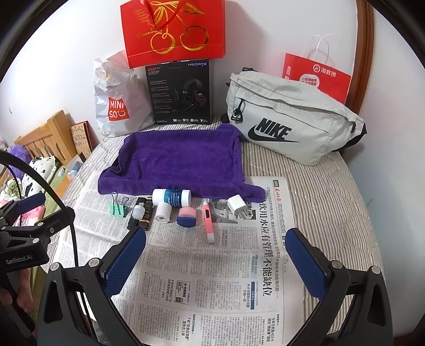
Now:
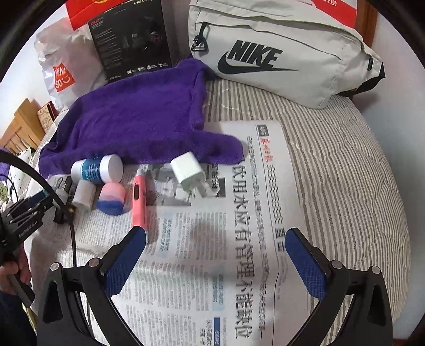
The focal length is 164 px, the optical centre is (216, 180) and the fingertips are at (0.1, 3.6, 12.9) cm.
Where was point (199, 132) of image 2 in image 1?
[244, 184]
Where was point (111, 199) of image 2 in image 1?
[190, 217]
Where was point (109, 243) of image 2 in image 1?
[185, 243]
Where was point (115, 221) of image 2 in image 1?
[188, 230]
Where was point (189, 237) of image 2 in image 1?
[237, 238]
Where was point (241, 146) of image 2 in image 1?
[264, 193]
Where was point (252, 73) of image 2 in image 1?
[270, 142]
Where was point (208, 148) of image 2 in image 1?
[247, 193]
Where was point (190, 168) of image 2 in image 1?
[239, 203]
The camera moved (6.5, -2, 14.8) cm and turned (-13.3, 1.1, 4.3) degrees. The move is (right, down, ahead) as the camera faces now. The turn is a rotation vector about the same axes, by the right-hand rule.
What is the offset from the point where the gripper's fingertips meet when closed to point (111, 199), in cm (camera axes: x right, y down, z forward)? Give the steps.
Same point in image 1: (190, 217)
Lens distortion: too large to triangulate
Depth ≈ 15.5 cm
Right of the camera ≈ -11.6 cm
Down from the camera ≈ 2.1 cm
Offset = (right, down, depth) − fingertips = (-11.6, 2.1, 15.5) − (0.1, 3.6, 12.9) = (-11.7, -1.5, 2.6) cm
Between the fingers? no
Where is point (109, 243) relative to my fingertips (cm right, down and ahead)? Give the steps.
Same point in image 1: (185, 243)
Lens distortion: too large to triangulate
Depth ≈ 14.5 cm
Right of the camera ≈ -11.9 cm
Down from the camera ≈ 7.0 cm
Offset = (right, down, depth) − fingertips = (-11.9, 7.0, 14.5) − (0.1, 3.6, 12.9) = (-12.0, 3.4, 1.6) cm
Between the fingers? no
